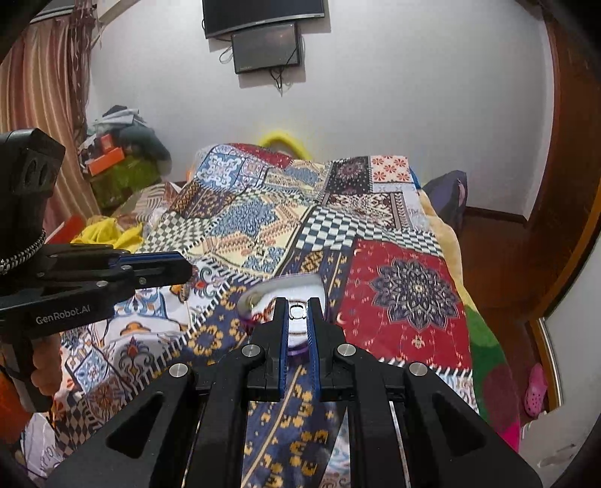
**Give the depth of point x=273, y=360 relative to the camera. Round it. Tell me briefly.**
Looks like 8cm.

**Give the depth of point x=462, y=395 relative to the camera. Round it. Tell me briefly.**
Looks like 13cm.

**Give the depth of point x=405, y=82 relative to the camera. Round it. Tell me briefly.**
Looks like 97cm.

